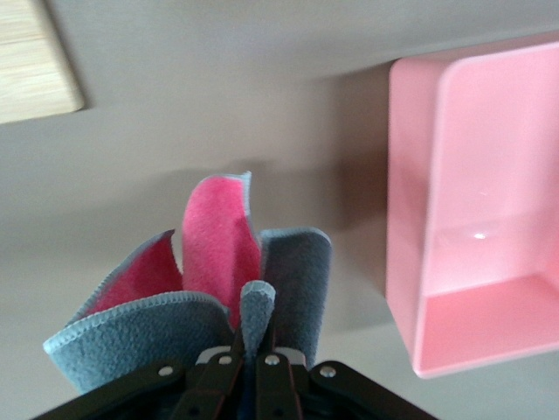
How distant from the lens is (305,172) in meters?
0.339

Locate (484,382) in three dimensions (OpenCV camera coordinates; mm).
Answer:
(348, 294, 575)

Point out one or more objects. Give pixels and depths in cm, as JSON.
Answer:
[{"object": "cloth", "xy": [210, 280], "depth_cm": 18.1}]

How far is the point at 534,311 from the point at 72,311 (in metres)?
0.546

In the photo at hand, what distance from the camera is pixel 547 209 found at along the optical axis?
404 millimetres

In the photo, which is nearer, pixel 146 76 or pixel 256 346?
pixel 256 346

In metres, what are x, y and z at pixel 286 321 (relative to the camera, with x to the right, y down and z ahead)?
(0.002, 0.048, 0.147)

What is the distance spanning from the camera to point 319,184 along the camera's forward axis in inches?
13.66

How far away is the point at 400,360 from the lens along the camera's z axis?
510 mm

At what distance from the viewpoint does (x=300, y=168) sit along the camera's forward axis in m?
0.336

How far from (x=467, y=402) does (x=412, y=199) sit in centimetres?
51.5

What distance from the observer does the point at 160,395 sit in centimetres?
10.2

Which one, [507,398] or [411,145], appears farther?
[507,398]

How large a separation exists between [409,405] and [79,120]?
1.025ft

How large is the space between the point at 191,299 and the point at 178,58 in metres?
0.217

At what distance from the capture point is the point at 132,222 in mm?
339

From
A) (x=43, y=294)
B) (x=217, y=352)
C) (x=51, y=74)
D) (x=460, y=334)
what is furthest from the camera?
(x=460, y=334)

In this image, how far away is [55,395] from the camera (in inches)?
17.38
